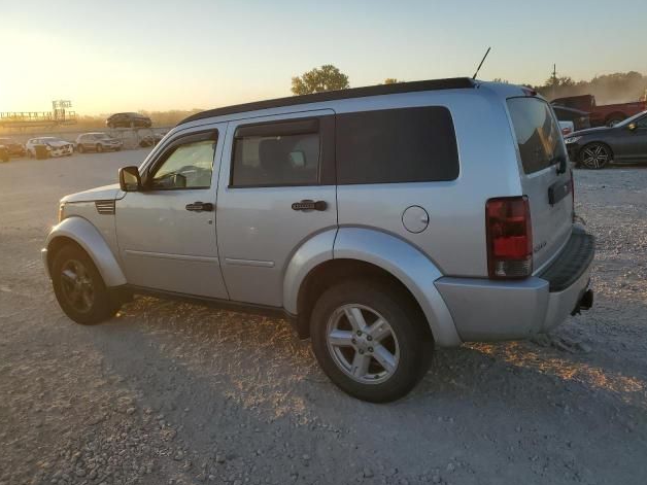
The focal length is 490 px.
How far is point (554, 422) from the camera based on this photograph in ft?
9.52

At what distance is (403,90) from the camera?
2.99 metres

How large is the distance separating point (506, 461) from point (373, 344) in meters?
0.98

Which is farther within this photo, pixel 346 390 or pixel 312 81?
pixel 312 81

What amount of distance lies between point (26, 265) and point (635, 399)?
7.51 metres

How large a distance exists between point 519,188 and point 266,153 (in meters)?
1.73

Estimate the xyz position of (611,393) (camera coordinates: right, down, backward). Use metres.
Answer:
(1.84, 0.97, -3.13)

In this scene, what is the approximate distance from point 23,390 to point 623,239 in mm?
6826

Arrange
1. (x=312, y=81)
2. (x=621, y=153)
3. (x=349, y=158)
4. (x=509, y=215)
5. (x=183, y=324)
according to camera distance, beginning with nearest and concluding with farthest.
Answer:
1. (x=509, y=215)
2. (x=349, y=158)
3. (x=183, y=324)
4. (x=621, y=153)
5. (x=312, y=81)

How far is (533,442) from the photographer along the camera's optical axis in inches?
108

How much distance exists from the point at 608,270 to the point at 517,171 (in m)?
3.40

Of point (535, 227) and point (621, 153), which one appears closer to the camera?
point (535, 227)

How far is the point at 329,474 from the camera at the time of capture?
2592 mm

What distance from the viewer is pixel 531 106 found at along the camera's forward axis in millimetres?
3242

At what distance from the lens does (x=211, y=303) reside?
3.96 metres

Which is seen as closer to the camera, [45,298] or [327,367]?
[327,367]

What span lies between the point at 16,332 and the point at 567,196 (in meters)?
4.98

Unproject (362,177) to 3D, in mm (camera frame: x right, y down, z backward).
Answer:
(240, -403, -3053)

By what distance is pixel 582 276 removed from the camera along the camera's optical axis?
3.02 metres

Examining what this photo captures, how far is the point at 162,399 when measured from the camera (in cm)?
340

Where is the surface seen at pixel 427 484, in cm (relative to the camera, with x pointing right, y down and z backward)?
(52, 122, -248)

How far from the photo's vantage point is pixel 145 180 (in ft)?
13.7

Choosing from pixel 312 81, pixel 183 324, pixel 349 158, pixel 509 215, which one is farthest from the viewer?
pixel 312 81
